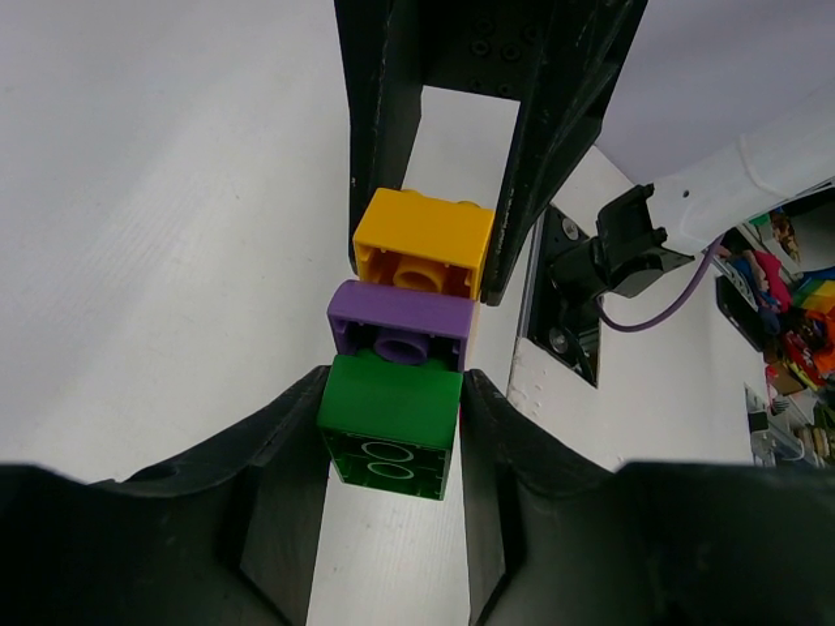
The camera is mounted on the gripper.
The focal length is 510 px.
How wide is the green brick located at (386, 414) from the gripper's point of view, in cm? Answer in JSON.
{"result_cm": 3.1}
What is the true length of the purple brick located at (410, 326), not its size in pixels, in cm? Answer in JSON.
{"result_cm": 3.1}
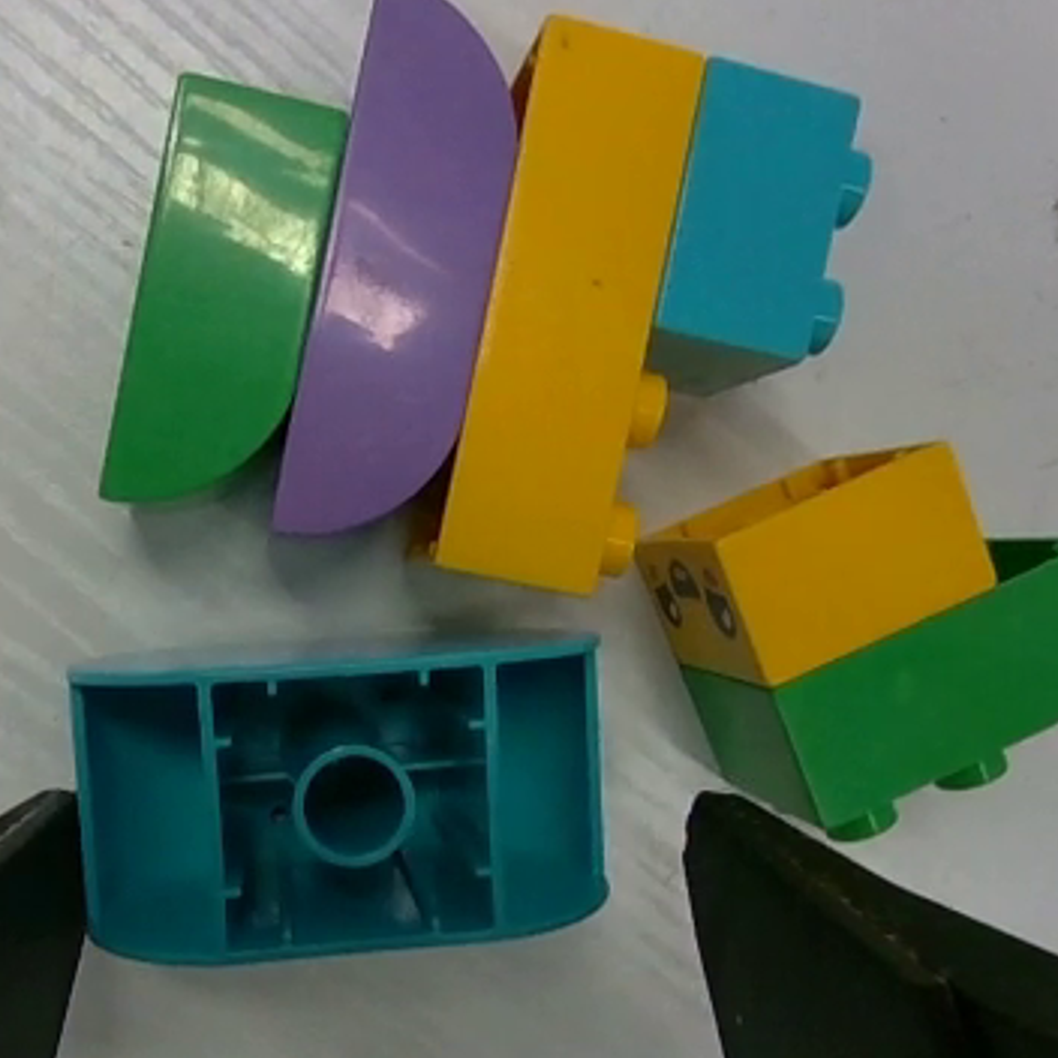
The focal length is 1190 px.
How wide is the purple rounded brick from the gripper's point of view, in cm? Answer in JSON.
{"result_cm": 1.8}
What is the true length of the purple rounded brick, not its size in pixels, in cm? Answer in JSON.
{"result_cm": 5.7}
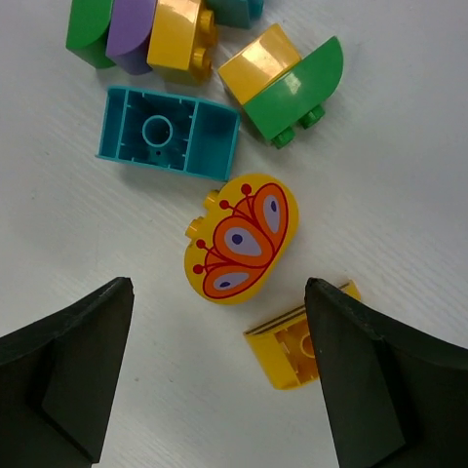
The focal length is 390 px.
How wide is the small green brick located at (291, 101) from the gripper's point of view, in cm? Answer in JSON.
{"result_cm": 2.3}
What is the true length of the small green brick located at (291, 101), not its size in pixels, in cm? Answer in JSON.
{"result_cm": 4.3}
